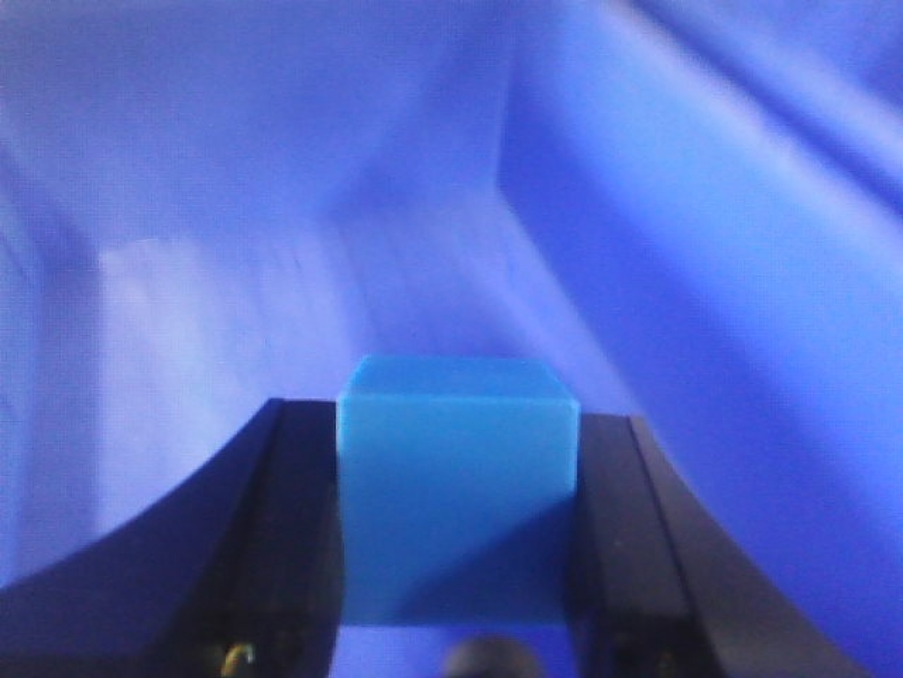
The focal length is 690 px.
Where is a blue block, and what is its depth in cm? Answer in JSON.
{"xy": [459, 445], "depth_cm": 9.3}
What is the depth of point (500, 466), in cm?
9.4
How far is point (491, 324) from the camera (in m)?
0.43
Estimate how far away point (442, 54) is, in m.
0.43
